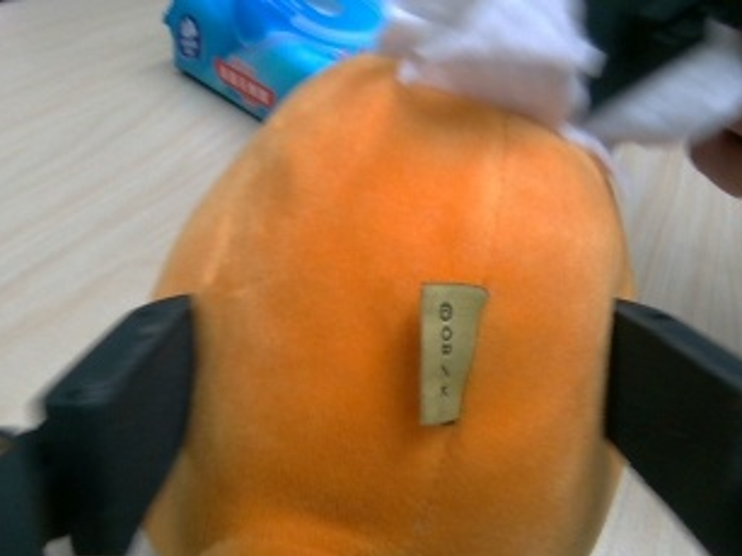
**Question:** Along the viewing direction, how far away is the plush? A rough figure will do.
**Answer:** ~3 in

**Question:** Between the plush at (366, 206) and the small tan label at (453, 354), how far is it? A rough figure will do.
**Answer:** ~1 in

